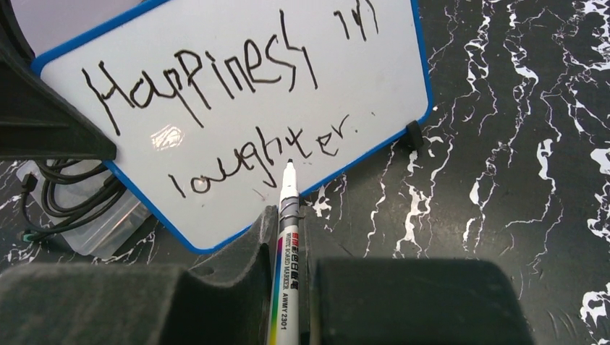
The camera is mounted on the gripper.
Which of the point at (392, 205) or the point at (56, 108) is the shorter distance from the camera?

point at (56, 108)

Camera-to-point at (91, 233) range? Give it in mm. Just the number.

342

Give a pixel on the white whiteboard marker, and its distance along the optical axis in mm.

(286, 245), 114 millimetres

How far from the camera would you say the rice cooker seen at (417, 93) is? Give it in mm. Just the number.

not visible

